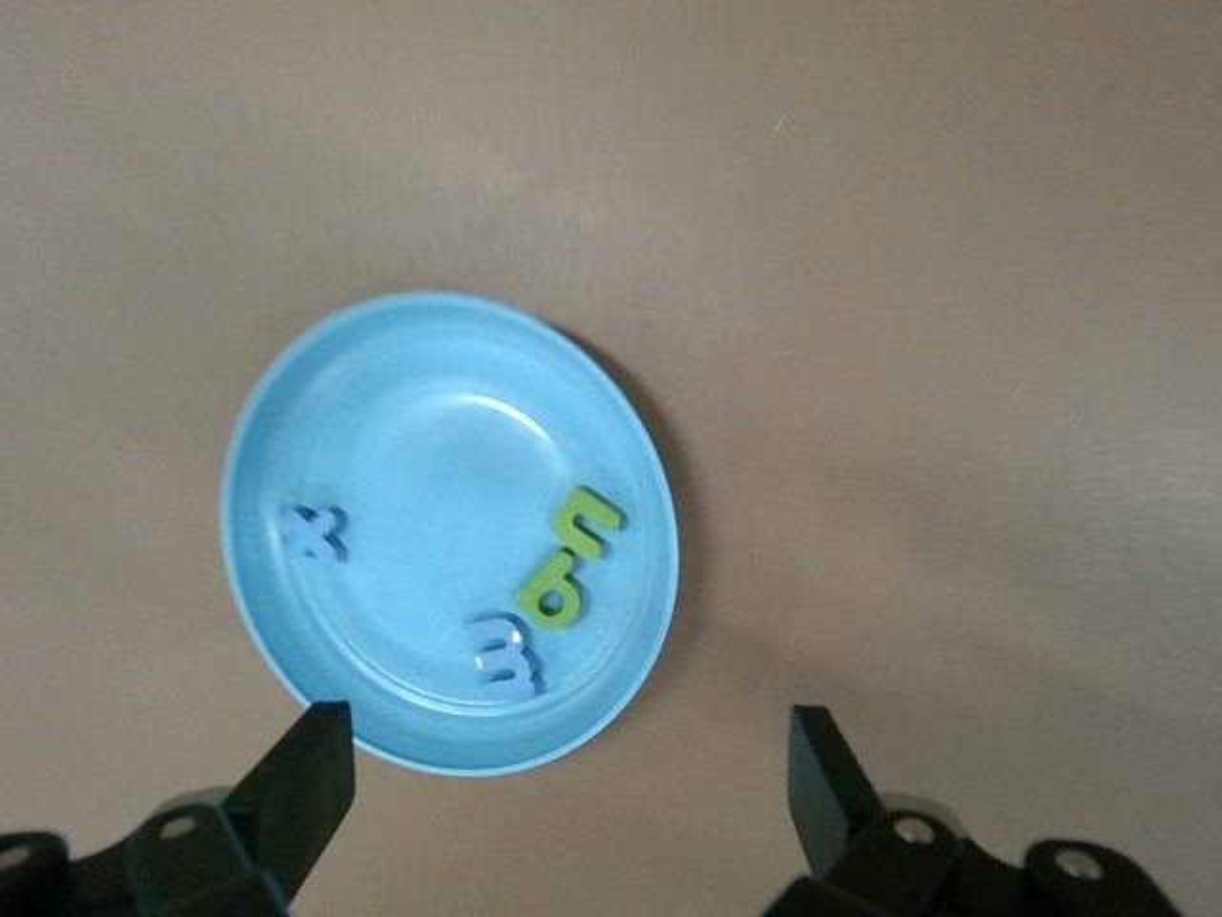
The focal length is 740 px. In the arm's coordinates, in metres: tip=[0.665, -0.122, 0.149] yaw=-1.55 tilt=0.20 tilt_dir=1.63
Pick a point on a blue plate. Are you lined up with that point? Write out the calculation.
Blue plate: at (422, 440)
Going straight down, the gripper lands at: (656, 597)
Offset right in the picture: about -0.102 m
Offset up in the picture: about 0.060 m
Picture right, in the arm's axes = (cos(yaw), sin(yaw)) = (cos(-1.55), sin(-1.55)) = (0.021, -1.000)
Picture up, in the arm's axes = (-sin(yaw), cos(yaw)) = (1.000, 0.021)
Move = offset right * picture right + offset up * picture up = -0.102 * (0.021, -1.000) + 0.060 * (1.000, 0.021) = (0.058, 0.103) m
Goal = tip + move = (0.665, -0.122) + (0.058, 0.103) = (0.723, -0.019) m
Length of the move = sqrt(0.058^2 + 0.103^2) = 0.118 m
Lined up (within 0.02 m)? 0.118 >= 0.02, so no
